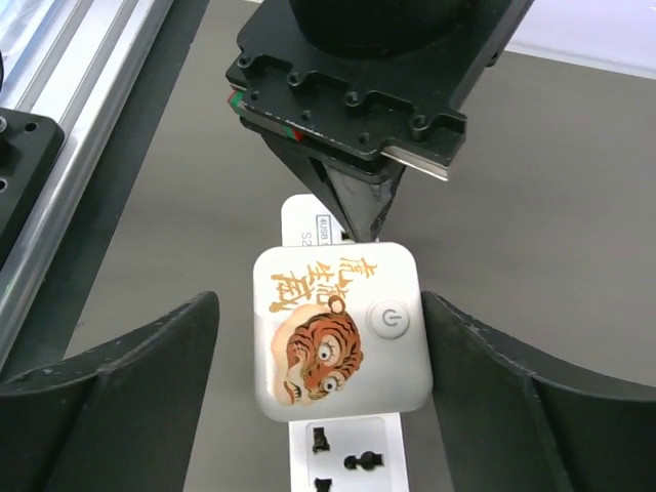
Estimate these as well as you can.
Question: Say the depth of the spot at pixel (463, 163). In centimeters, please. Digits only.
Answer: 25.8

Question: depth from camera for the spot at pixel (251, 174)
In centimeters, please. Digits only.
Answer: 24.6

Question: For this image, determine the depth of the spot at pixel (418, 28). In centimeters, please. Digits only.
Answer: 10.2

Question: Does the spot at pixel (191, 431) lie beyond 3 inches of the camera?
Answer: yes

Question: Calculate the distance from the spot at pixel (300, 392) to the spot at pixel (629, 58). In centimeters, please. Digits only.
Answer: 35.8

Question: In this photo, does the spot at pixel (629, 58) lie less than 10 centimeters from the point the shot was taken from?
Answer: no

